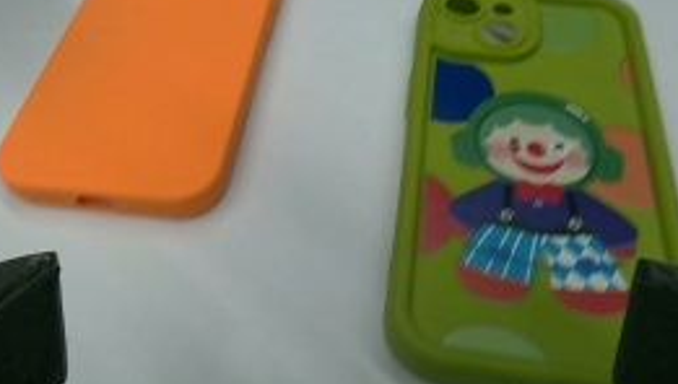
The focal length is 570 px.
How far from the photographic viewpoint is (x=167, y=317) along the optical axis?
15.2cm

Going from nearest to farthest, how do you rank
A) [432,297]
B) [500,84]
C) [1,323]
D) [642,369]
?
[1,323]
[642,369]
[432,297]
[500,84]

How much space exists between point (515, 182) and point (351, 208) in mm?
47

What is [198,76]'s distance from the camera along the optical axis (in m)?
0.193

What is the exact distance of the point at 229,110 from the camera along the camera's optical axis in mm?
184

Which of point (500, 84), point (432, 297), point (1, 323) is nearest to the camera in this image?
point (1, 323)

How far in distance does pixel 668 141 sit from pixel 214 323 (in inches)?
6.00

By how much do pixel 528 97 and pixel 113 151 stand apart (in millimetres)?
133

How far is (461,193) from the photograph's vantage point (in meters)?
0.165

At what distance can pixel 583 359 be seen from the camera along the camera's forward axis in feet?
0.449

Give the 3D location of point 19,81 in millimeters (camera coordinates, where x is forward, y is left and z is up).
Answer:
(208, 123, 43)

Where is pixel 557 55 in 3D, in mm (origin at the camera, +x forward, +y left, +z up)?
(200, -72, 45)

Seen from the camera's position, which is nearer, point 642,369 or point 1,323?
point 1,323

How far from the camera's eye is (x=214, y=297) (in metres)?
0.156

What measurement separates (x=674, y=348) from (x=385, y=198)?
0.331 ft

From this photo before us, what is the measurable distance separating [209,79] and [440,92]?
0.254 ft

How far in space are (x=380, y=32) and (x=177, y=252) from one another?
4.59 inches

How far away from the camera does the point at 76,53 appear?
0.201 meters

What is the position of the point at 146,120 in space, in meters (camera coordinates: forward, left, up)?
(0.182, 0.063, 0.023)

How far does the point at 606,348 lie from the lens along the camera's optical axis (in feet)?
0.454

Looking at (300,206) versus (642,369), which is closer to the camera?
(642,369)

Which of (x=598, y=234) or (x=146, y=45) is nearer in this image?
(x=598, y=234)

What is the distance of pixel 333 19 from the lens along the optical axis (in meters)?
0.226
